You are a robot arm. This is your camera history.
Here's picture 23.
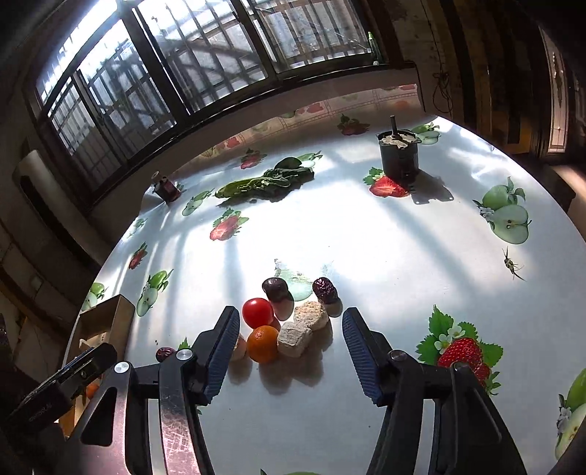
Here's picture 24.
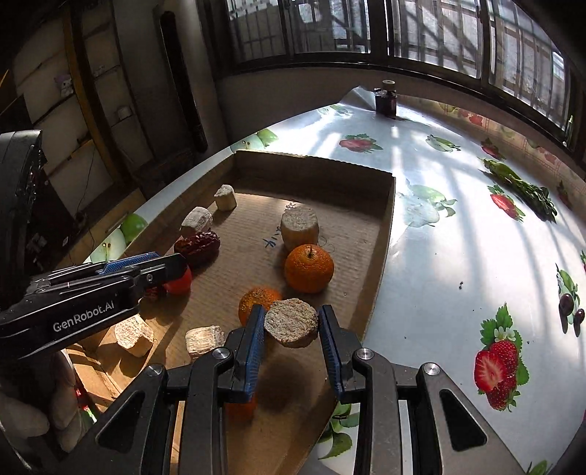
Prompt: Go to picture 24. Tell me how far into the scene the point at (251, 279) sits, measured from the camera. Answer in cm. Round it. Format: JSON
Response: {"answer_cm": 18}

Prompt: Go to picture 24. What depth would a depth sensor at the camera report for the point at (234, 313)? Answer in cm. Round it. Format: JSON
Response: {"answer_cm": 16}

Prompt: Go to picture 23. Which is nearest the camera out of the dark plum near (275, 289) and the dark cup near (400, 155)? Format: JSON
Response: {"answer": "dark plum"}

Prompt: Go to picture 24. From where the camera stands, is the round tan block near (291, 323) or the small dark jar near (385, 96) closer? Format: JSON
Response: {"answer": "round tan block"}

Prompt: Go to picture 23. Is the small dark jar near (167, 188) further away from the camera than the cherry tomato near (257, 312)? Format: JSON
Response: {"answer": true}

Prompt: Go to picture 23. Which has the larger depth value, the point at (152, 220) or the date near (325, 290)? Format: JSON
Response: {"answer": "point at (152, 220)"}

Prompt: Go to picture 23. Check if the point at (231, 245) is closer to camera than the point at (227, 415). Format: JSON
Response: {"answer": false}

